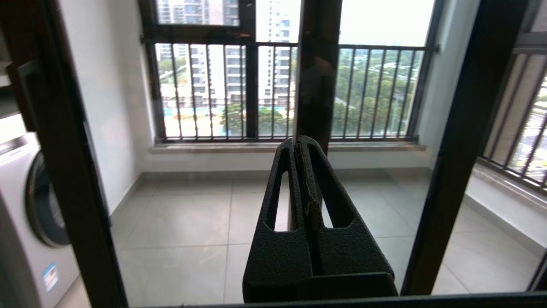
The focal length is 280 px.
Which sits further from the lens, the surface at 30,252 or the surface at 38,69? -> The surface at 30,252
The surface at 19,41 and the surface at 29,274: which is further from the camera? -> The surface at 29,274
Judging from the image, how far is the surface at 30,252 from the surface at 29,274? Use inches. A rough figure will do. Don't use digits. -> Three inches
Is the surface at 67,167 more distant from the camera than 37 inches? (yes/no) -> No
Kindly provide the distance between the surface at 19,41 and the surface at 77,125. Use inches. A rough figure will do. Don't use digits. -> Seven inches
